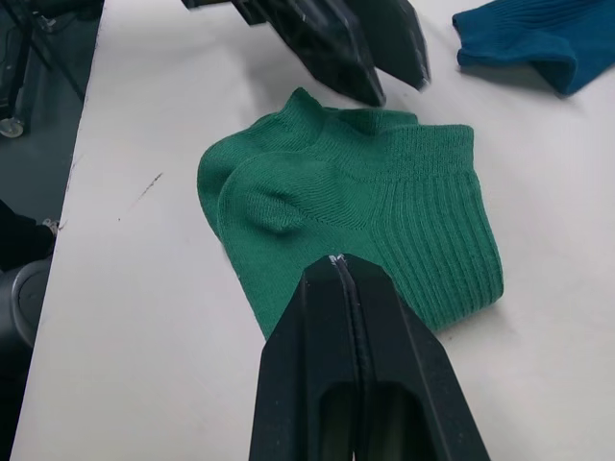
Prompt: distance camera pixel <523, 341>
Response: 13.0 centimeters.

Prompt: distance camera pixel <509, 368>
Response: 12.5 centimeters.

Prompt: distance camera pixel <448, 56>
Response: 23.2 centimeters.

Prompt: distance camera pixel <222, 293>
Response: 14.7 centimeters.

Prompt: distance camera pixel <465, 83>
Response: 21.6 centimeters.

